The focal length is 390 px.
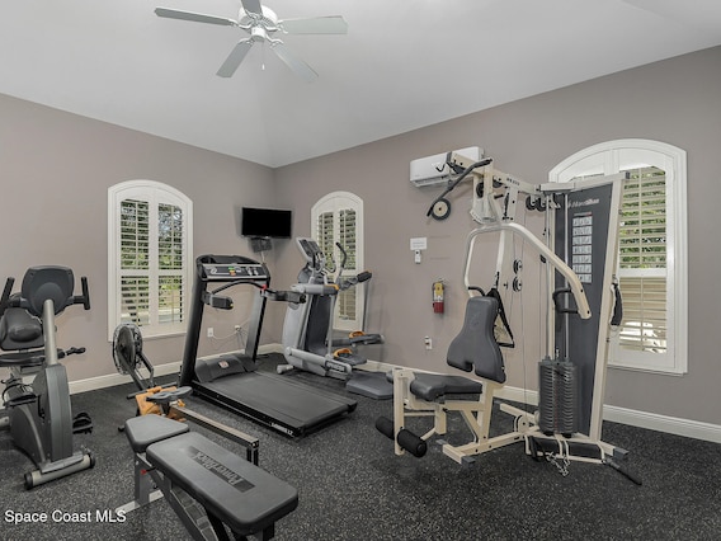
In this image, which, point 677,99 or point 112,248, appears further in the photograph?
point 112,248

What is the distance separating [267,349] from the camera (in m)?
6.14

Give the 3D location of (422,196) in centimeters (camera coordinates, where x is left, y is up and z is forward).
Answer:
(-74, 89, 464)

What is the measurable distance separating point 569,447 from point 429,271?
236cm

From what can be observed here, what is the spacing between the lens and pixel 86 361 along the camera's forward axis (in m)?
4.26

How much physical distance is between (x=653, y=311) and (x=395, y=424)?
94.0 inches

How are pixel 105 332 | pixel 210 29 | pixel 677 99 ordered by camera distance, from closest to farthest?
pixel 677 99 → pixel 210 29 → pixel 105 332

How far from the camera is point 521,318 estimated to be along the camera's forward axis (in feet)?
12.8

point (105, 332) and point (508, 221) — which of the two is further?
point (105, 332)

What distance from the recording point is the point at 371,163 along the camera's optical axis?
512 cm

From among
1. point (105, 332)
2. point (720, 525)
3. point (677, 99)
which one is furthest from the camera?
point (105, 332)

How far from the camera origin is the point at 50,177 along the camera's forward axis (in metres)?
4.03

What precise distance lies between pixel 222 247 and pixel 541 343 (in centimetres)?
431

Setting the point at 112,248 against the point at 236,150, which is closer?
the point at 112,248

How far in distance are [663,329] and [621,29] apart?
2435 mm

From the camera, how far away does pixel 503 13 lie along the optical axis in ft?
10.3

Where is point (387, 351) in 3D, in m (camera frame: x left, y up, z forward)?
(-0.35, -1.03, 4.94)

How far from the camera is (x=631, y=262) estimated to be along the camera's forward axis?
3.34 m

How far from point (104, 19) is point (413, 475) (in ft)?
14.7

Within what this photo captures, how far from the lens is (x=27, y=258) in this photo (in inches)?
153

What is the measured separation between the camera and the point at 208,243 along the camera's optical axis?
542cm

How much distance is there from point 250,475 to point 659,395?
3411 millimetres

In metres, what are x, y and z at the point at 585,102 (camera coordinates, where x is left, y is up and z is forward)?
(-2.08, 1.55, 3.56)
